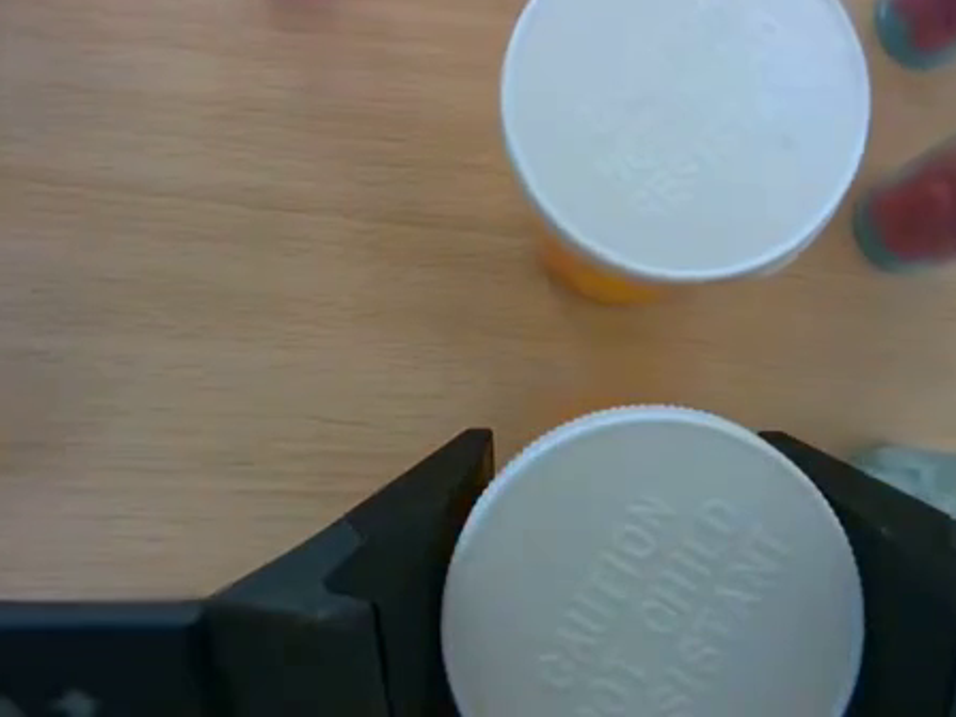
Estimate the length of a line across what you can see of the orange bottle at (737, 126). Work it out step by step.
Physical span ≈ 4.5 cm
Endpoints: (502, 126), (867, 126)
Span in pixels = 867 - 502 = 365 px
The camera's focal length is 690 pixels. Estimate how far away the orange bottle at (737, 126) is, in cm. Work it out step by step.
Depth = focal length × physical span / span in pixels = 690 × 4.5 / 365 = 8.5 cm
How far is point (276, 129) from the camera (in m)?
0.150
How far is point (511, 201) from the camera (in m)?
0.152
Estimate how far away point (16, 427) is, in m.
0.144
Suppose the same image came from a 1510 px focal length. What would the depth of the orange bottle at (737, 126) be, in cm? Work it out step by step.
Depth = focal length × physical span / span in pixels = 1510 × 4.5 / 365 = 18.6 cm
